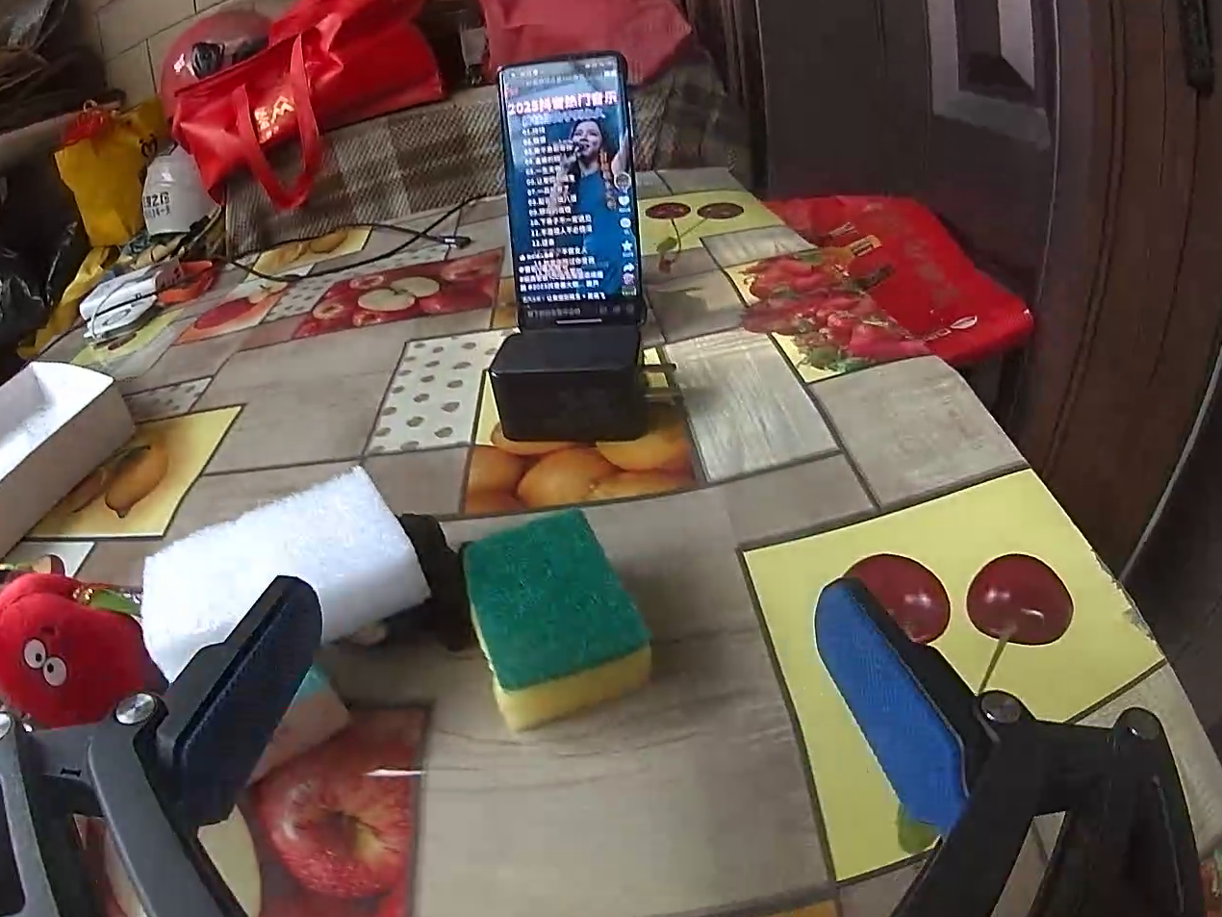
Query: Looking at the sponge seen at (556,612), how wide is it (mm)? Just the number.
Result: 43
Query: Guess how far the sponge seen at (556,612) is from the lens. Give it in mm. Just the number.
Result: 157
